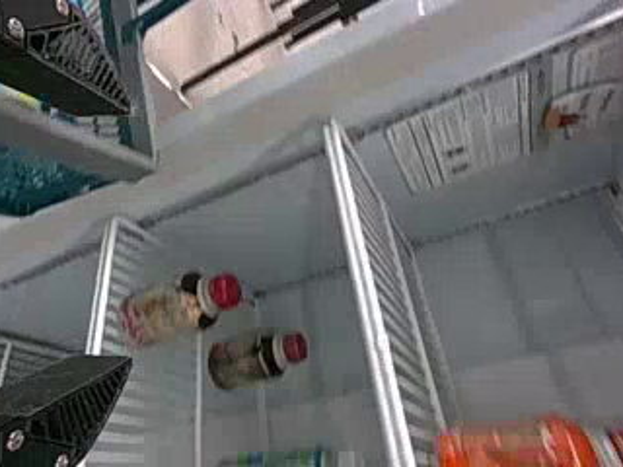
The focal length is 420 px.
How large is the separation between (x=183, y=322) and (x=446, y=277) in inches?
16.15

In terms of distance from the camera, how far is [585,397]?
516mm

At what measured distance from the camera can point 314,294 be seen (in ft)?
2.405

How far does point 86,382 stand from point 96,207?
0.397 metres

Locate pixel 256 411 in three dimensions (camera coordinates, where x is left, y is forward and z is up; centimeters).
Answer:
(8.8, 66.0, -28.1)

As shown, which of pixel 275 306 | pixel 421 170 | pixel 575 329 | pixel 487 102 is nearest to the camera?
pixel 487 102

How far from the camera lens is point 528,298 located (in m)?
0.606

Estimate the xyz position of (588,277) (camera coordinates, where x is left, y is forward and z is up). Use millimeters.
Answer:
(-369, 587, -59)

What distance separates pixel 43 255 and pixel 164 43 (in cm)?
98.2

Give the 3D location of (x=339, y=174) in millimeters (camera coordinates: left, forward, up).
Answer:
(-23, 367, 51)

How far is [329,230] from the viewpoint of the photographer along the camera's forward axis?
60.2 cm

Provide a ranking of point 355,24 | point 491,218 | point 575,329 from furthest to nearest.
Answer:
point 491,218 → point 575,329 → point 355,24

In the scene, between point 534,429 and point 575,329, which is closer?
point 534,429

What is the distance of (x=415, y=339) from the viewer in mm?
432

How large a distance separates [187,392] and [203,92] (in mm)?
1121

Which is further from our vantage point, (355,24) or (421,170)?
(421,170)

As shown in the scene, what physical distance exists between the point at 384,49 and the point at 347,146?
0.101 m

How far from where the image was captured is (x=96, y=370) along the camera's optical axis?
15.2 centimetres

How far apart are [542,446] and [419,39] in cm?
32.0

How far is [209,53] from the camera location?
1641mm

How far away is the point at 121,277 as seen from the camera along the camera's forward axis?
471mm

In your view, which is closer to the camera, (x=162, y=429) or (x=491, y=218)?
(x=162, y=429)

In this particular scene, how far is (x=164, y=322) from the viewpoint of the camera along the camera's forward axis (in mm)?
421
